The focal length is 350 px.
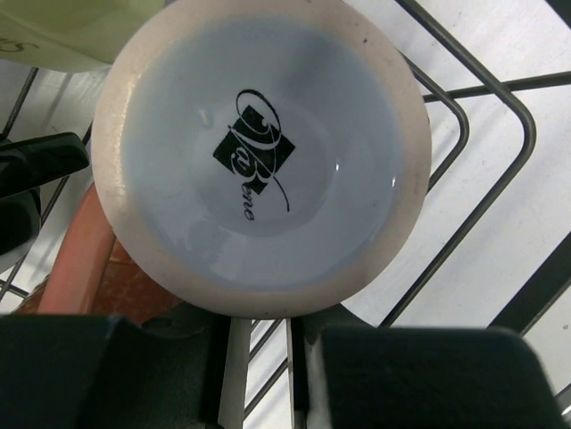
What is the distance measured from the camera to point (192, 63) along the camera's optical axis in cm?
6.4

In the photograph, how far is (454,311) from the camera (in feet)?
0.772

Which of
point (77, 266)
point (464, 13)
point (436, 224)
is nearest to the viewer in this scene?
point (77, 266)

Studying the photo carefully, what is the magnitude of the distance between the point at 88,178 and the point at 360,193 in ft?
0.551

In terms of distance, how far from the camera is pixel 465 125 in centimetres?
19.6

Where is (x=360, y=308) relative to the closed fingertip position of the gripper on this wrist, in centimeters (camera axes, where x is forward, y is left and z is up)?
(7.9, -5.6, -4.2)

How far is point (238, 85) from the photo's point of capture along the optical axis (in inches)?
2.70

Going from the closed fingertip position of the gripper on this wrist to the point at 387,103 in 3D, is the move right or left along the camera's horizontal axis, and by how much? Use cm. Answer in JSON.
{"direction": "right", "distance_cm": 2.5}

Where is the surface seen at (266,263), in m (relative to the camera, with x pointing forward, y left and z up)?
(0.075, 0.004, -0.010)

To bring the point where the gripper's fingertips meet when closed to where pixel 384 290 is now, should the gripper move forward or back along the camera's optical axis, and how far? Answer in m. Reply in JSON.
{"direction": "forward", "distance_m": 0.076}

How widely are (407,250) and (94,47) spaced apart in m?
0.191

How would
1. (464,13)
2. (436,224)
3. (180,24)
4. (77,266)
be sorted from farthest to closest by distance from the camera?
1. (436,224)
2. (464,13)
3. (77,266)
4. (180,24)

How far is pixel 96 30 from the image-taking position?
4.46 inches

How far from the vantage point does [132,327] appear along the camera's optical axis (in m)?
0.036

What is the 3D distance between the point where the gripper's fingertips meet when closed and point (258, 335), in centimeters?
9.8

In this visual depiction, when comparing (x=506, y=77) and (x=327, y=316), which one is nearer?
(x=327, y=316)

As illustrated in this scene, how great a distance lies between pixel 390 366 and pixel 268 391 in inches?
9.31

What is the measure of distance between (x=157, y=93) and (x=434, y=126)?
0.565 feet

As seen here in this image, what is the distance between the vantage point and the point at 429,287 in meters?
0.227

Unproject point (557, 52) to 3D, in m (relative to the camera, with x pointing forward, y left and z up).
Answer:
(0.188, -0.148, 0.089)

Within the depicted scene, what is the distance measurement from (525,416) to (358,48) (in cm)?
5.8

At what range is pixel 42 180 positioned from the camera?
0.392ft

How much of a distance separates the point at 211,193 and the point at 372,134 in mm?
36

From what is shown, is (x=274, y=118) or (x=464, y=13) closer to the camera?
(x=274, y=118)

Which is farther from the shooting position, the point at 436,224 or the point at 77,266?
the point at 436,224

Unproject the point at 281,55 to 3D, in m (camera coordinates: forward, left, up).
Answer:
(0.065, 0.001, 0.030)

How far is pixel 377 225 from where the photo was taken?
7.1 cm
